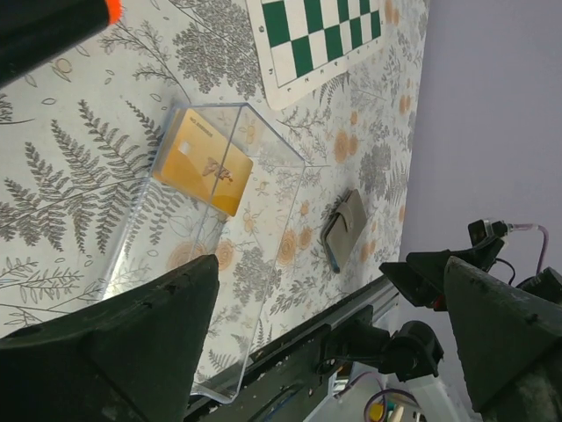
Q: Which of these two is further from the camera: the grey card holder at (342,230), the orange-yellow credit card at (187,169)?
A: It's the grey card holder.
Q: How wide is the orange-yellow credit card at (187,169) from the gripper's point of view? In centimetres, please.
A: Maybe 5.5 centimetres.
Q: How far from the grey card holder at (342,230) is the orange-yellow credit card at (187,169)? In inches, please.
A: That's roughly 11.3 inches.
